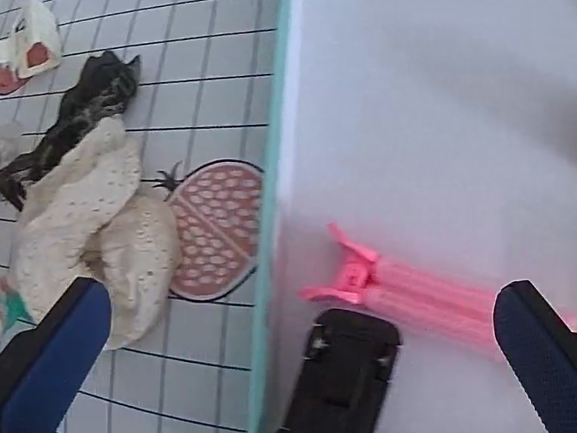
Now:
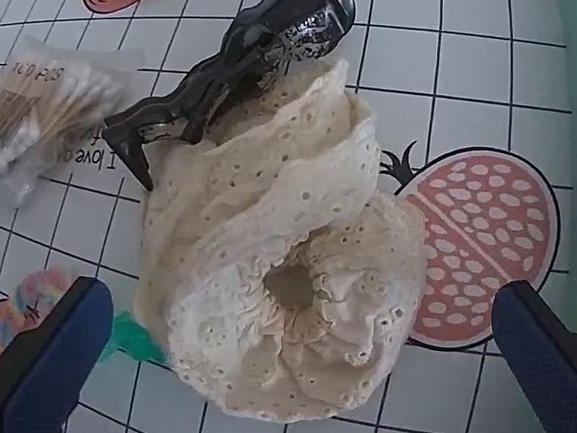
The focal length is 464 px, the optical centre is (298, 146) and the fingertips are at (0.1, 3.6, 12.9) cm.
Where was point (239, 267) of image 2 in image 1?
[46, 252]
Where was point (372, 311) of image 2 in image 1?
[129, 271]
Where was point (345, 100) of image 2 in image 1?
[108, 143]
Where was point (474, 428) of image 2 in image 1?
[227, 359]
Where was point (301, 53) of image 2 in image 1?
[105, 113]
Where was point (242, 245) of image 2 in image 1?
[44, 239]
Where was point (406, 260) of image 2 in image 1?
[154, 239]
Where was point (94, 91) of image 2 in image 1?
out of view
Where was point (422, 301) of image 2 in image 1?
[178, 267]
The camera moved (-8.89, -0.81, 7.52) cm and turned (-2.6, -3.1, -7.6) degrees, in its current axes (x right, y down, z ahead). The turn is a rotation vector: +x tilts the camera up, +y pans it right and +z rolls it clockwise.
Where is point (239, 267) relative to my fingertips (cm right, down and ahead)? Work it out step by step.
In image 1: (46, 252)
Lens distortion: too large to triangulate
Depth: about 11.6 cm
Right of the camera = (x - centre x) * depth / focal length = (239 - 298) * 11.6 / 464 = -1.5 cm
Down from the camera = (y - centre y) * depth / focal length = (267 - 146) * 11.6 / 464 = 3.0 cm
Offset = (right, down, depth) - fingertips = (-1.5, 3.0, 11.6) - (0.1, 3.6, 12.9) = (-1.6, -0.6, -1.3) cm
Between the fingers? yes
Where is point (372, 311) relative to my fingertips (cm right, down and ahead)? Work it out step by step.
In image 1: (129, 271)
Lens distortion: too large to triangulate
Depth: about 11.9 cm
Right of the camera: about 2.0 cm
Down from the camera: about 4.5 cm
Offset = (right, down, depth) - fingertips = (2.0, 4.5, 11.9) - (0.1, 3.6, 12.9) = (1.9, 0.9, -1.0) cm
Between the fingers? yes
